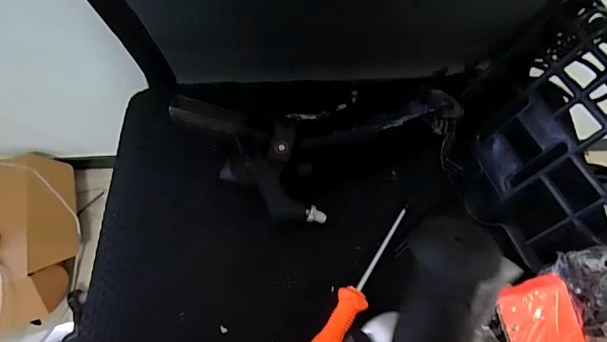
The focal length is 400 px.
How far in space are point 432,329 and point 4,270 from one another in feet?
2.607

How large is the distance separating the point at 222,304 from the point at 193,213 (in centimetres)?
8.5

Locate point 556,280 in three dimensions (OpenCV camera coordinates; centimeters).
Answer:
(18.5, 8.0, 28.7)

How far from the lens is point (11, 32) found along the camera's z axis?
2.401 ft

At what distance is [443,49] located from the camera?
24.89 inches

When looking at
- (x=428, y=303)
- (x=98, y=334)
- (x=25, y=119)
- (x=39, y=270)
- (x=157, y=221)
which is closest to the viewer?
(x=428, y=303)

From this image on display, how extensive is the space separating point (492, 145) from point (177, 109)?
0.275m

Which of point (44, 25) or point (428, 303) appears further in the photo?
point (44, 25)

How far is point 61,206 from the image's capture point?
758mm

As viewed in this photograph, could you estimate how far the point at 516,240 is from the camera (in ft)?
1.062

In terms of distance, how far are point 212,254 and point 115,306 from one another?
0.087m

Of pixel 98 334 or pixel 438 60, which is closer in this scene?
pixel 98 334

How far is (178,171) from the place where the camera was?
38.2 centimetres

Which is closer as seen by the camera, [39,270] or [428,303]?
[428,303]

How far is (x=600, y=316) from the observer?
258mm

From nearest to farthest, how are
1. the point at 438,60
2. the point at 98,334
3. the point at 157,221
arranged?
the point at 98,334 < the point at 157,221 < the point at 438,60

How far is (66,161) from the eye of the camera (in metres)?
0.874

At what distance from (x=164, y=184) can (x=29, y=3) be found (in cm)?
59.9

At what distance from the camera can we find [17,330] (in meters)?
0.743

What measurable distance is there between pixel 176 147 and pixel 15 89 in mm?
570

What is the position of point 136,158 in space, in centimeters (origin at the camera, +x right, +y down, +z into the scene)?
(-16.1, -1.2, 39.1)

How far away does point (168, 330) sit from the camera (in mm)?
323

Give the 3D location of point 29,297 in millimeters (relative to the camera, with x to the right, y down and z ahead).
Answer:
(-495, 230, 733)
